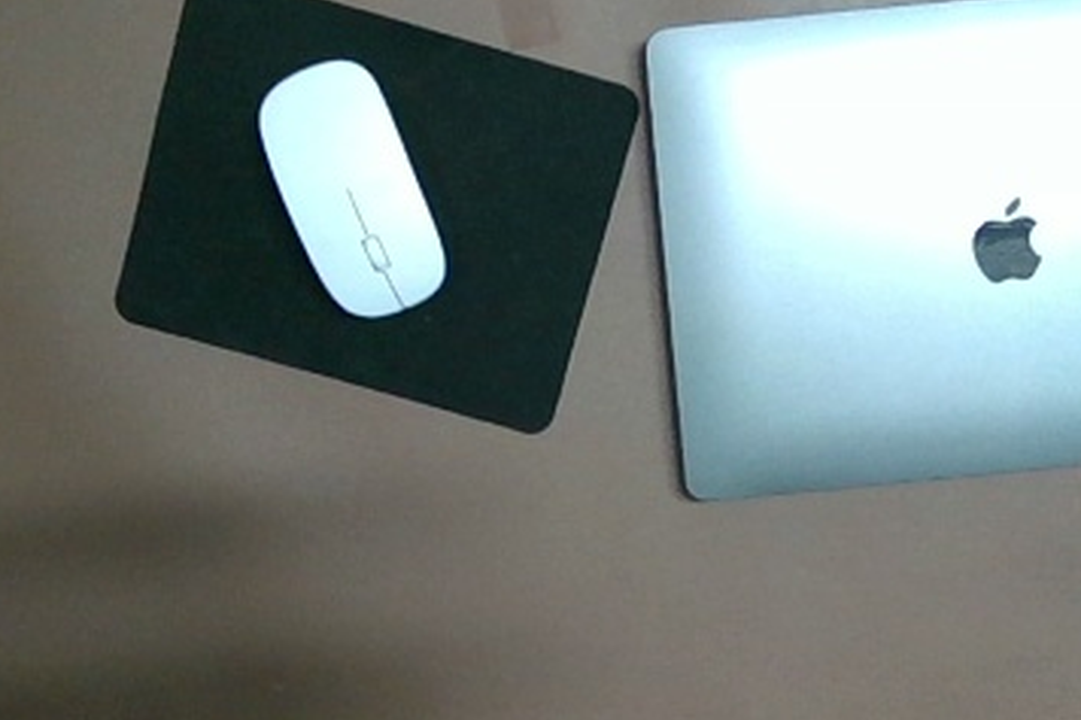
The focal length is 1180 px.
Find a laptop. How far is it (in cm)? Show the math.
Position in the image: (979, 235)
Endpoints: (985, 1), (1029, 467)
Apparent span = sqrt((1029 - 985)^2 + (467 - 1)^2) = 468 px
True span ≈ 20.9 cm
Distance from the camera = focal length * true span / apparent span = 1180 * 20.9 / 468 = 52.7 cm
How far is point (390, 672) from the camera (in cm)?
56.3
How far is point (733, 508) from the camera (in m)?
0.551
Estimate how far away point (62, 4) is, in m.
0.519
